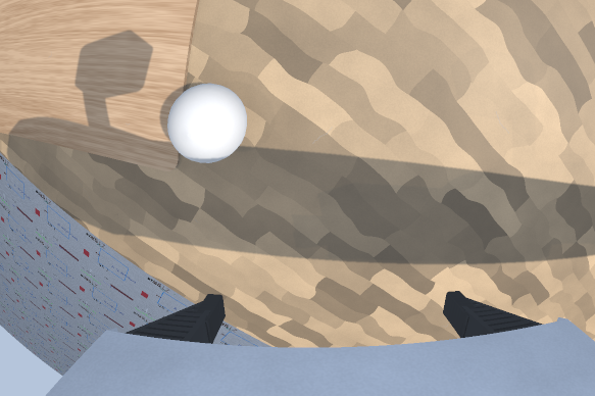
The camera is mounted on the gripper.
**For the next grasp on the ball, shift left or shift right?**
Going by the photo, left.

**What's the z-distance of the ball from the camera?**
Depth: 12.0 cm.

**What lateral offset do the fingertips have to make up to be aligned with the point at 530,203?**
About 13.0 cm right.

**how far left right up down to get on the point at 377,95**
About 2.1 cm right and 9.8 cm up.

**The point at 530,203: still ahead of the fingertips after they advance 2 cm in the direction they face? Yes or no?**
yes

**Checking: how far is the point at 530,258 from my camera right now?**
Maybe 18.8 cm.

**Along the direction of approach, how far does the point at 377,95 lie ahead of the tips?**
About 3.3 cm along the axis.

